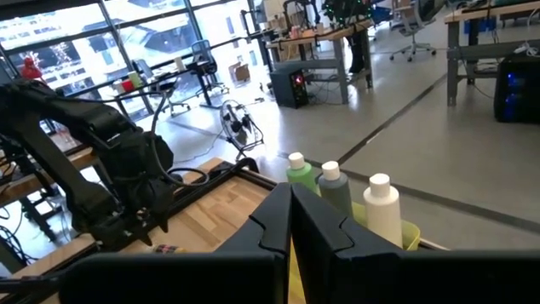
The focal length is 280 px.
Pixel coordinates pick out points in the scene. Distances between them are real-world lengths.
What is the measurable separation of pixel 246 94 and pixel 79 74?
8.278ft

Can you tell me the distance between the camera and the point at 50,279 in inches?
23.14

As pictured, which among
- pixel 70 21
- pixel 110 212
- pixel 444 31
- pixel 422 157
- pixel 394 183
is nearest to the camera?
pixel 110 212

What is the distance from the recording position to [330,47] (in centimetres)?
353.9

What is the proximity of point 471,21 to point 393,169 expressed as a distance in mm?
1695

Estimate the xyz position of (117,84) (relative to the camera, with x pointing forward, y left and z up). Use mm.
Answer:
(3670, 2035, 900)

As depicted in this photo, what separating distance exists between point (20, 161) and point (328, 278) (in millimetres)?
1823

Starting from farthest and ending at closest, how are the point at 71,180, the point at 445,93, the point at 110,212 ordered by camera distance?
the point at 445,93
the point at 110,212
the point at 71,180

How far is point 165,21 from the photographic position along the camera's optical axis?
4589mm

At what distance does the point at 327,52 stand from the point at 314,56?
0.171 m

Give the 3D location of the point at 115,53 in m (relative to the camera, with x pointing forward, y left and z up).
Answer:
(4.239, 2.397, 1.531)

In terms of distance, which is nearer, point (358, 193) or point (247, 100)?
point (358, 193)

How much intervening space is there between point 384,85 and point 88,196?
11.961ft

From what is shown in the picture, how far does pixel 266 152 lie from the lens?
2.829 metres

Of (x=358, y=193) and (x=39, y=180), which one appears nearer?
(x=39, y=180)

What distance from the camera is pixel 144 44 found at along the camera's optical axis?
4.454 meters

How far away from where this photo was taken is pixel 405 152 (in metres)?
2.191

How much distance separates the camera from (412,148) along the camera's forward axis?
7.247ft

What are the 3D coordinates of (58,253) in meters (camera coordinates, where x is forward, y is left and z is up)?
(0.721, 0.555, -0.266)

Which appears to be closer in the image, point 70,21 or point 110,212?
point 110,212

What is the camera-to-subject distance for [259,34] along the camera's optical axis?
415.8cm

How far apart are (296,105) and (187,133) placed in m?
1.546

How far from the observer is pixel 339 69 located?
324.3 centimetres
